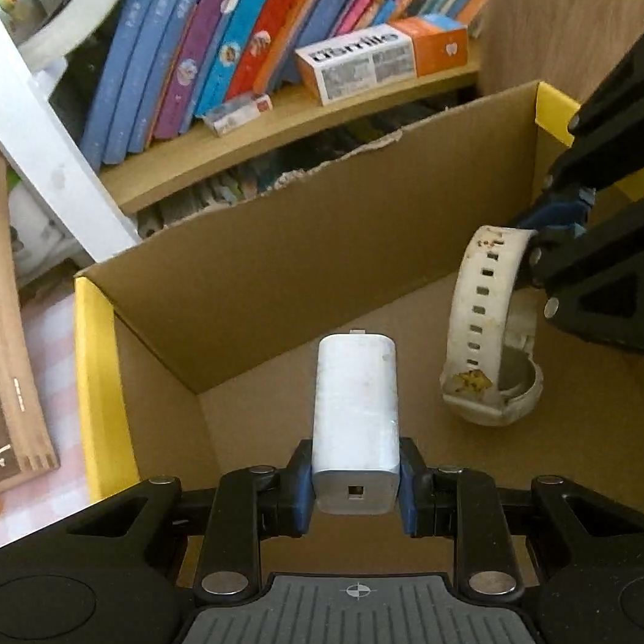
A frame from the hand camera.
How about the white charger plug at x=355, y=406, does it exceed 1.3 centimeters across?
yes

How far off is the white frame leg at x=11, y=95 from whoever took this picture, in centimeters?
It's about 19.9 centimeters away.

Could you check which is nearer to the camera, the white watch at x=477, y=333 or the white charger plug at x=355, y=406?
The white charger plug is in front.

